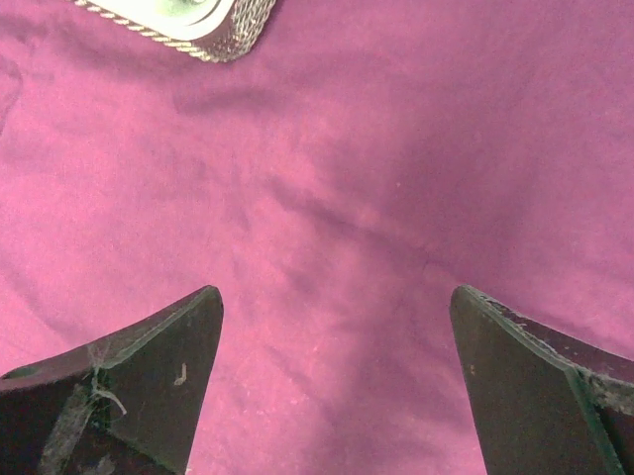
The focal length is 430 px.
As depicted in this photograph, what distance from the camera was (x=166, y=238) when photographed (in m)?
0.305

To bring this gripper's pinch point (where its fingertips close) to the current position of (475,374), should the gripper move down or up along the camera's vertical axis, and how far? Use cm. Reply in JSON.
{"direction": "down", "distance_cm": 2.1}

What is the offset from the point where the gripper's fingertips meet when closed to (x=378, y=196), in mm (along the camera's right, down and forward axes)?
(35, -46, 137)

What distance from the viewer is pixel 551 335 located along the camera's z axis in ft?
0.310

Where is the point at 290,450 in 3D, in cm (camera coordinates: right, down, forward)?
(-1.8, 14.7, 29.6)

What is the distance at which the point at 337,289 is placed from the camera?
0.953 feet

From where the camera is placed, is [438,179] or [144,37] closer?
[438,179]

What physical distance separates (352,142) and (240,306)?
0.135 meters

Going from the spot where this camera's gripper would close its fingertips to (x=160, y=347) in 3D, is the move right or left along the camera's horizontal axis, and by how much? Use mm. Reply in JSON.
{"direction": "left", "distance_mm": 42}

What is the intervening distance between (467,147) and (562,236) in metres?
0.085

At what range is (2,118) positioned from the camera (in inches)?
12.54

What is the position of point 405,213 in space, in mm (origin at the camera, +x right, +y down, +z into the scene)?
(59, -17, 284)

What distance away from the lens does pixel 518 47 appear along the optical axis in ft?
0.901

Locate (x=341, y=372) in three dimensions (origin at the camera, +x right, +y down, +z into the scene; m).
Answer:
(0.017, 0.091, 0.291)

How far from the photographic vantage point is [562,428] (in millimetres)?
73

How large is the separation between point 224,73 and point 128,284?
162mm

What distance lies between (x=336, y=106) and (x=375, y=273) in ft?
0.379

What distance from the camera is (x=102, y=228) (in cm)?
31.0

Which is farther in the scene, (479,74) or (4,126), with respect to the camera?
(4,126)

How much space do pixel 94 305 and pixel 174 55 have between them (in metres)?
0.184

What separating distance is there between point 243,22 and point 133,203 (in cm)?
14.3

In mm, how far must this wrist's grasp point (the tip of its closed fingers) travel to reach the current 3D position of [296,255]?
146

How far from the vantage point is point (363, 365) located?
28.9 centimetres

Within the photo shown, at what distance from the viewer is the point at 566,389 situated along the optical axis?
72 millimetres

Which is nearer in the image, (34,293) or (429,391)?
(429,391)
